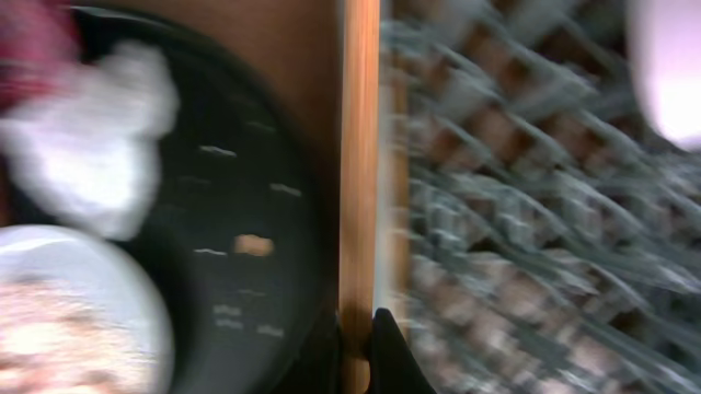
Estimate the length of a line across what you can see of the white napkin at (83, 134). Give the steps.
True size ≈ 13.2 cm
Edge pixels: (61, 220), (103, 58)
Apparent size = √((103 − 61)² + (220 − 58)²) = 167 px
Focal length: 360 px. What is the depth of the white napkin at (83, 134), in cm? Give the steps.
Distance from the camera = focal length × true size ÷ apparent size = 360 × 13.2 ÷ 167 = 28.5 cm
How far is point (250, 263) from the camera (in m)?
0.282
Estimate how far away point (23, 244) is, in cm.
26.6
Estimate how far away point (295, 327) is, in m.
0.281
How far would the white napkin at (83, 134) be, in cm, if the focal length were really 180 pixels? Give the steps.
Distance from the camera = focal length × true size ÷ apparent size = 180 × 13.2 ÷ 167 = 14.2 cm
